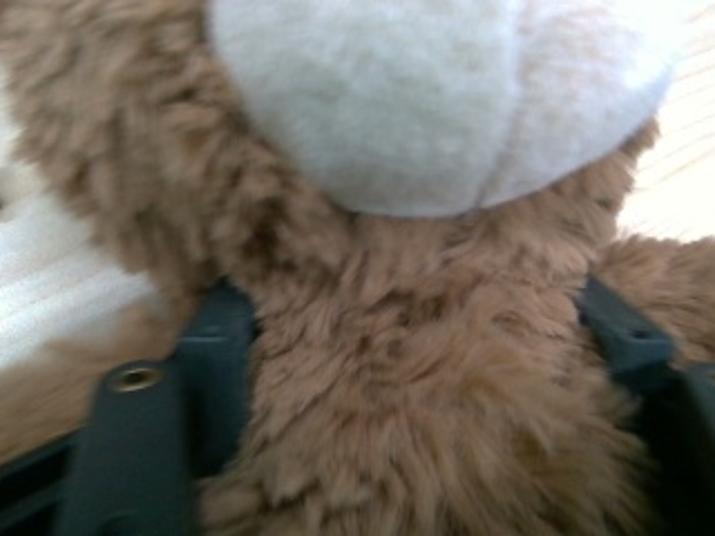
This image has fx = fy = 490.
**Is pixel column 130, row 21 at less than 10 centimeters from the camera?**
yes

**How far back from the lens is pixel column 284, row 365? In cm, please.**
8.4

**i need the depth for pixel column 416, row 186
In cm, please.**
8.0

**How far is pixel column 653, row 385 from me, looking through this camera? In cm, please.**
7.2

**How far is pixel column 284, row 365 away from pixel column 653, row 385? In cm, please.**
5.8

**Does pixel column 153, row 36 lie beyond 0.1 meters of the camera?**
no

